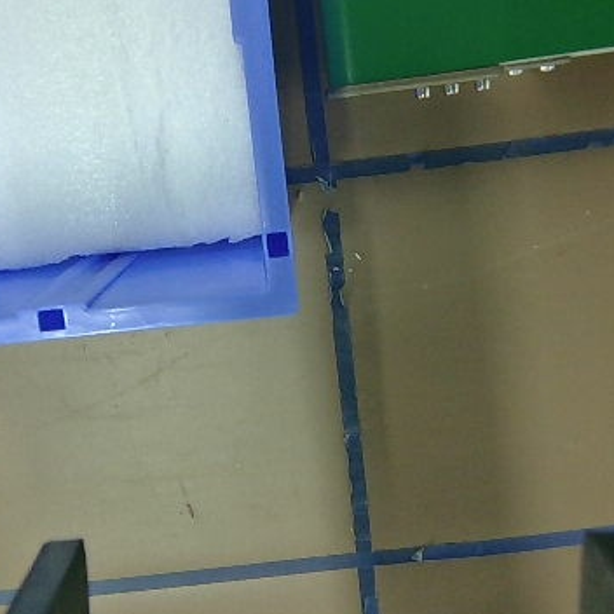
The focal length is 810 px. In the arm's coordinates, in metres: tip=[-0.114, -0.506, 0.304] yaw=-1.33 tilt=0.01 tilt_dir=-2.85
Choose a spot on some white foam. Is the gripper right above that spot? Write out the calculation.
White foam: at (79, 54)
Going straight down, the gripper lands at: (289, 300)
Error right in the image ≈ -0.103 m
Error up in the image ≈ 0.133 m
Image right, in the arm's axes = (cos(yaw), sin(yaw)) = (cos(-1.33), sin(-1.33)) = (0.238, -0.971)
Image up, in the arm's axes = (-sin(yaw), cos(yaw)) = (0.971, 0.238)
Move = error right × image right + error up × image up = -0.103 × (0.238, -0.971) + 0.133 × (0.971, 0.238) = (0.105, 0.132) m
Goal = tip + move = (-0.114, -0.506) + (0.105, 0.132) = (-0.009, -0.374) m
Distance to move = √(0.105² + 0.132²) = 0.169 m
Lined up (within 0.02 m)? 0.169 ≥ 0.02, so no
